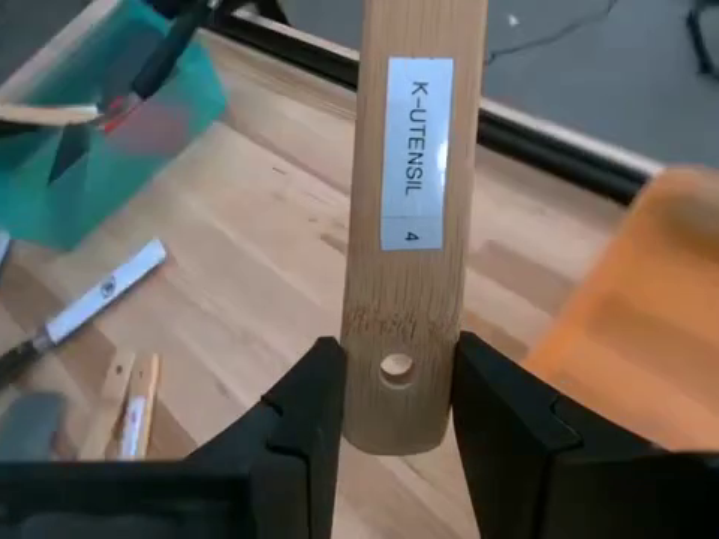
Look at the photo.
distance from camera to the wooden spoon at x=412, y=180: 93 mm
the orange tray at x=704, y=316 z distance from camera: 294 mm
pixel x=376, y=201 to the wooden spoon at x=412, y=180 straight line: 8 mm
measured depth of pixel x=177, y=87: 461 mm
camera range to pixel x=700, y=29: 1414 mm
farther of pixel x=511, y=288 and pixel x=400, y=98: pixel x=511, y=288
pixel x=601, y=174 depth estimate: 345 mm
